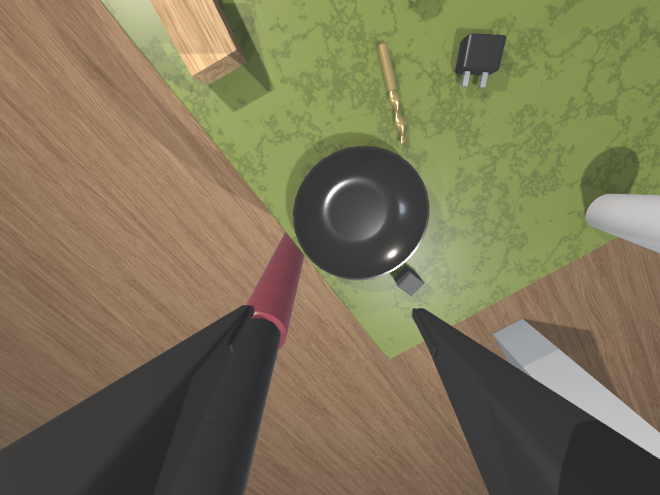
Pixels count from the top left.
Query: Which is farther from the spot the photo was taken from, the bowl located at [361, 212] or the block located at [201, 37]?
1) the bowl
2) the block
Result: 1
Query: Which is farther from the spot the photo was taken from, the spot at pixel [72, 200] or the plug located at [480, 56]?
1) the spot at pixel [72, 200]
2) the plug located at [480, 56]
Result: 1
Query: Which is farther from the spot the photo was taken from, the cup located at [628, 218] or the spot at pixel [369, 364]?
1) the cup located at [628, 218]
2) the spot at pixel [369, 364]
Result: 2
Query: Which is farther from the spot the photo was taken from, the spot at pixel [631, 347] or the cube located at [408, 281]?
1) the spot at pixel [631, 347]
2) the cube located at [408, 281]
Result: 1
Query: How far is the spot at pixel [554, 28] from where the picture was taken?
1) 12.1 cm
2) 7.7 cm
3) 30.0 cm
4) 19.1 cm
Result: 3
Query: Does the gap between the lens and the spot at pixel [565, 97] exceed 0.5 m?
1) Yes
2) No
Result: 2
